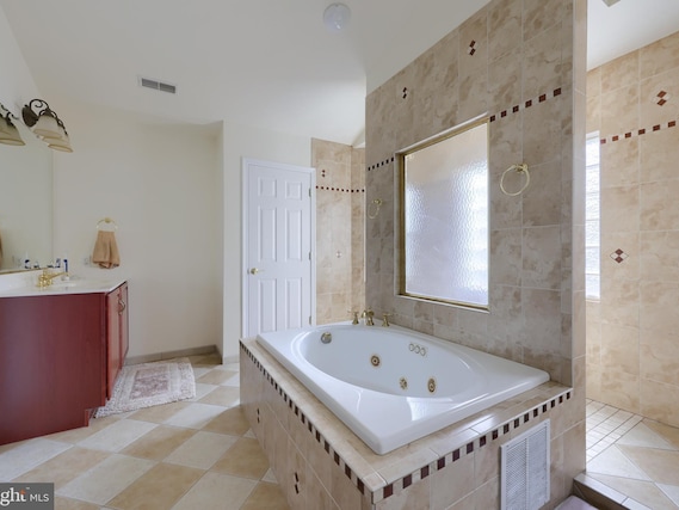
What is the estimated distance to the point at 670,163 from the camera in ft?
5.84

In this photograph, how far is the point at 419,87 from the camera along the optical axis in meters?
2.08

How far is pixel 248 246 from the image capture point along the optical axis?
320cm

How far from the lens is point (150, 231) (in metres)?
3.24

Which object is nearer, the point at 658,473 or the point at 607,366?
the point at 658,473

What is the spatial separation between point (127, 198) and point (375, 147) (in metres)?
2.37

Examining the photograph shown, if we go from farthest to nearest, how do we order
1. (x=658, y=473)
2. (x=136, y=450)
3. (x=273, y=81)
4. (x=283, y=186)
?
(x=283, y=186), (x=273, y=81), (x=136, y=450), (x=658, y=473)

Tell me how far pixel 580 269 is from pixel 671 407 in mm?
1259

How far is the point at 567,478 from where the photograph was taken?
1.32 m

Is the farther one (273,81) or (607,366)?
(273,81)

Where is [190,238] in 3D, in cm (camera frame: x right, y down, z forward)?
(-152, -17, 341)

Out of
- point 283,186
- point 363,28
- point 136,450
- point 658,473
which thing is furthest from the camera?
point 283,186

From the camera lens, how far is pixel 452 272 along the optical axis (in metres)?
1.96

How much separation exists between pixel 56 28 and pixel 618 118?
3515 millimetres

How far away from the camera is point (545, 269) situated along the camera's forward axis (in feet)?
4.63

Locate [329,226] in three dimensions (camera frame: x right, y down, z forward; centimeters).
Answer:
(-10, -32, 368)

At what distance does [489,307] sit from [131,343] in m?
3.18

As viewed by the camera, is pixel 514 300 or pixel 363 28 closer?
pixel 514 300

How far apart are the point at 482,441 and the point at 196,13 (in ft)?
8.50

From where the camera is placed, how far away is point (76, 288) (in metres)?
2.12

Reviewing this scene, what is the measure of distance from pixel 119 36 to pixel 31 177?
1161 millimetres

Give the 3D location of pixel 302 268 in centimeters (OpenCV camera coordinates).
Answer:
(-39, 14, 348)

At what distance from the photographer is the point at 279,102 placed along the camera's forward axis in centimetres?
289
